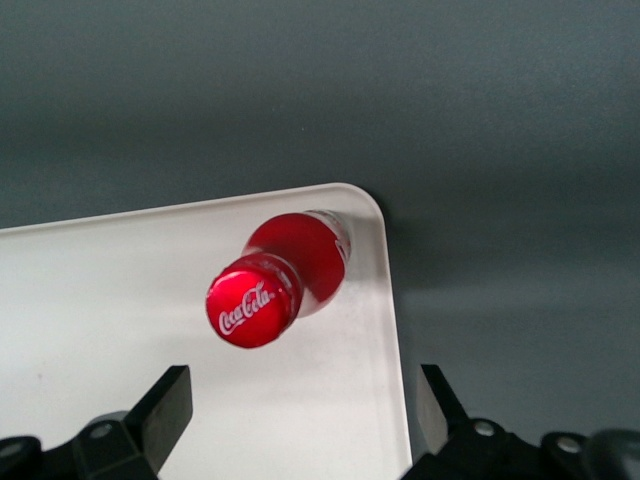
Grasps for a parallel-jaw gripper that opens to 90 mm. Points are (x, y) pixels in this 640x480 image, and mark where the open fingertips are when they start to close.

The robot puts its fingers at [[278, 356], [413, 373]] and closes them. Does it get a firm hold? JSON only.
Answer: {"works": false, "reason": "finger_hits_object"}

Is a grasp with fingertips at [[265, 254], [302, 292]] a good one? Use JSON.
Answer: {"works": false, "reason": "too_narrow"}

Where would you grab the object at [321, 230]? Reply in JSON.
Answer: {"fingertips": [[241, 228], [326, 318]]}

